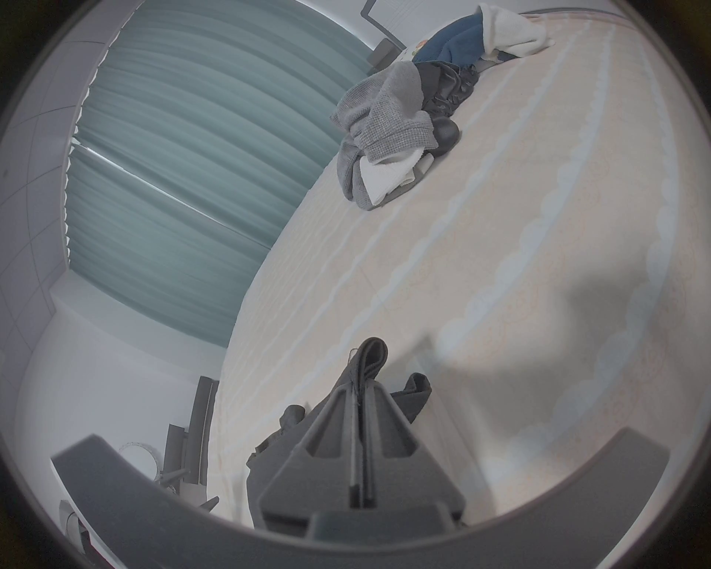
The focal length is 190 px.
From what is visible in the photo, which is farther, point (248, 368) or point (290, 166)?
point (290, 166)

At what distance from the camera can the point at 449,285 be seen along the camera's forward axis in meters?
0.131

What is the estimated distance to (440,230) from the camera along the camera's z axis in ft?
0.512

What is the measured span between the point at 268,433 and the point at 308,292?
24.5 centimetres

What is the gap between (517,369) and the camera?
7.6cm

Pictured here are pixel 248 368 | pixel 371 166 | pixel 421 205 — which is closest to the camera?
pixel 421 205

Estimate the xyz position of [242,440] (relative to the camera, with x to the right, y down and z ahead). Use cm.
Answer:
(-24.5, 33.9, 31.0)

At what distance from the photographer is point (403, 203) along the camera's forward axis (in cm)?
21.9

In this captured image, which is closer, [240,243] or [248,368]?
[248,368]

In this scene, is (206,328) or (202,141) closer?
(202,141)

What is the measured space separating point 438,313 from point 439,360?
3.2 centimetres

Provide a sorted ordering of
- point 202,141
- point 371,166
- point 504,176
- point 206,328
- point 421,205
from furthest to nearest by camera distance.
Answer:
point 206,328 > point 202,141 > point 371,166 > point 421,205 > point 504,176

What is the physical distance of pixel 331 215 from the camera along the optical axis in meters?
0.429

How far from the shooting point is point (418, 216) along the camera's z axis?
187mm

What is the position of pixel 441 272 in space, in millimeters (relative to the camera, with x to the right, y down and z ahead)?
(67, -10, 140)

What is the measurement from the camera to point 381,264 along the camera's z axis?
0.664ft

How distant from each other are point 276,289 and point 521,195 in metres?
0.568

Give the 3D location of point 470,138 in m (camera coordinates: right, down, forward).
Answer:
(0.132, -0.167, 0.167)

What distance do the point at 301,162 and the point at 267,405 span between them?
144.6cm

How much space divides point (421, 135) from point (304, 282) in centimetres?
31.0

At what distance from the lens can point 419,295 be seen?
0.486ft

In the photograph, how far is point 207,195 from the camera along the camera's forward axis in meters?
1.157

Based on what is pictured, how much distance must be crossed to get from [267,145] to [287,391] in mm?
1484
